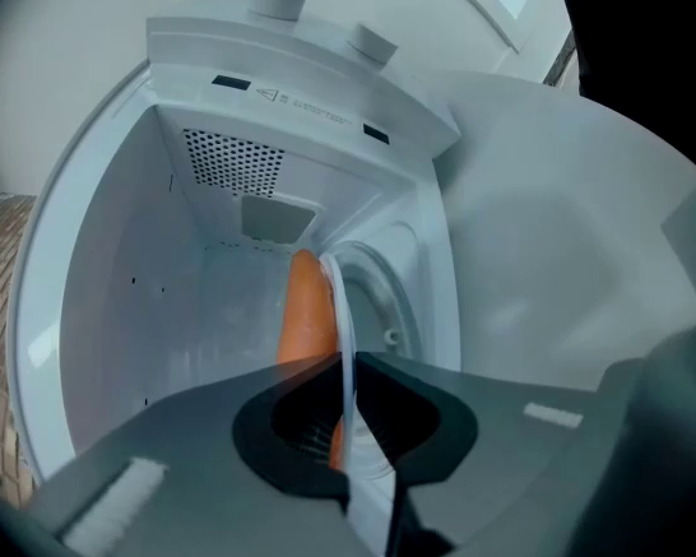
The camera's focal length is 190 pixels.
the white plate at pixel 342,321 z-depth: 110 millimeters
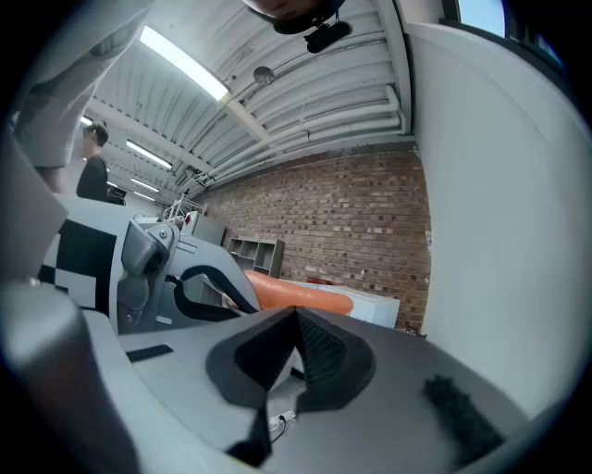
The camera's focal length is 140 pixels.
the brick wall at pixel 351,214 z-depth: 1193 millimeters
